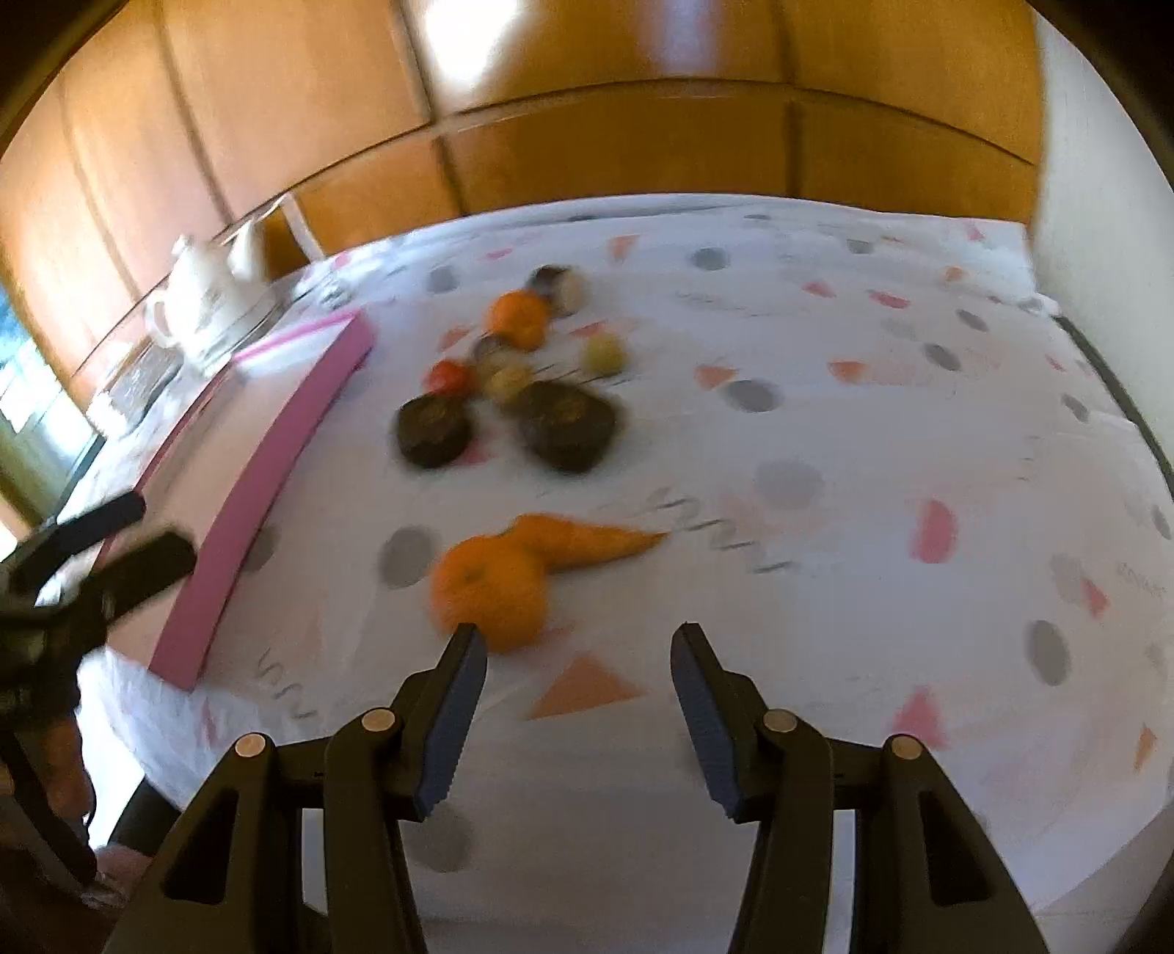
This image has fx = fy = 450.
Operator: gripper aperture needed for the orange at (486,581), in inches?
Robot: It's about 1.5in across.
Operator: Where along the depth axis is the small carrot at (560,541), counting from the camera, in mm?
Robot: Around 161mm.
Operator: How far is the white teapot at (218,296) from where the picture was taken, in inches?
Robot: That's 14.6in.
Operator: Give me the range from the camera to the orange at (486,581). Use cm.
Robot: Roughly 13.4cm.
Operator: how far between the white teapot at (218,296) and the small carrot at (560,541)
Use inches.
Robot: About 21.7in, straight-line.
